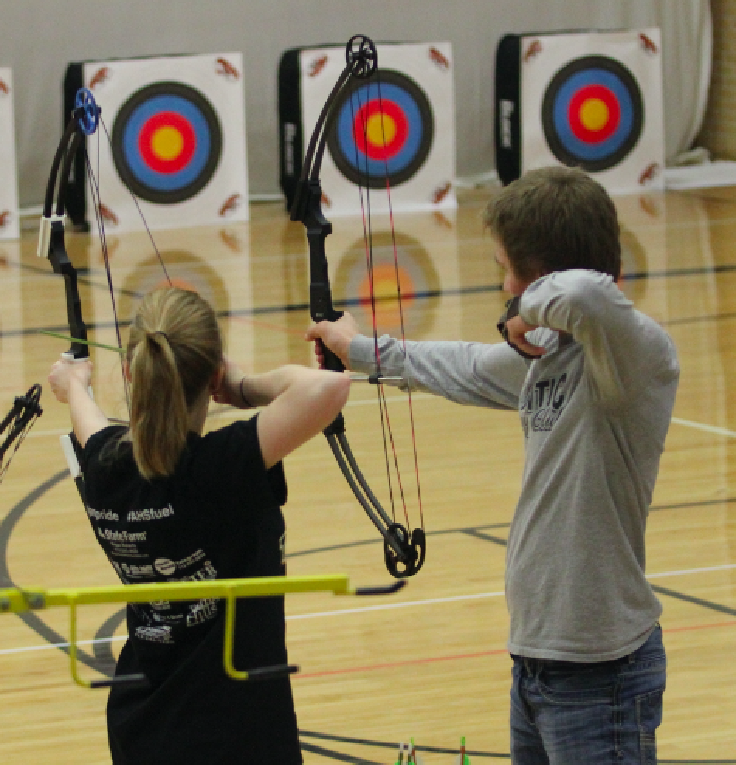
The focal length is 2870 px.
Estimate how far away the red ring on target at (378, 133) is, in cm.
1515.6
